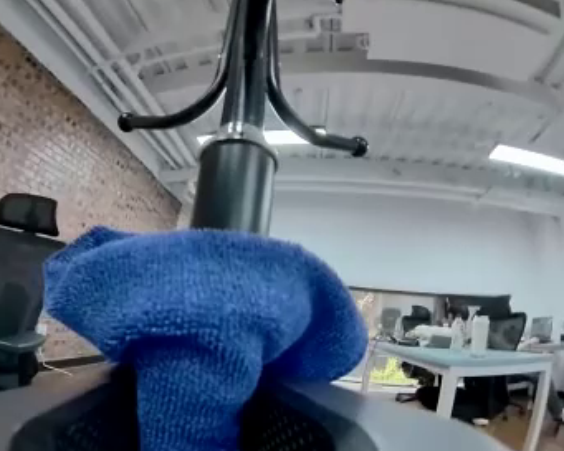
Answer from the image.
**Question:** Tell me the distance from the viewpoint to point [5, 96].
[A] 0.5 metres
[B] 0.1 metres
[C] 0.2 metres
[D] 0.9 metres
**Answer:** D

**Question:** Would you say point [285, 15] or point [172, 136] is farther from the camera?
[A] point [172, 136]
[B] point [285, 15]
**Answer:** A

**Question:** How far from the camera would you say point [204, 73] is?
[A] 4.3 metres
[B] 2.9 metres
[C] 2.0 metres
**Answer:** C

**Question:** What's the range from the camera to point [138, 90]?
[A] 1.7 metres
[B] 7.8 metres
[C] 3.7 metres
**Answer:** A

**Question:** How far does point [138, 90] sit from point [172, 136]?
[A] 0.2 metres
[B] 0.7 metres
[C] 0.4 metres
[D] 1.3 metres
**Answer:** B

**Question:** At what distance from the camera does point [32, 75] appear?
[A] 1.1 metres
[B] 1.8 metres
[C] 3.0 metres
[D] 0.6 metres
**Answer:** A

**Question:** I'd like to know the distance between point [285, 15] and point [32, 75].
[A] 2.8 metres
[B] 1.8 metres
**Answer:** B

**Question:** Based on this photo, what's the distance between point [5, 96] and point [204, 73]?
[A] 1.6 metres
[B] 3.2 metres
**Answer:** A

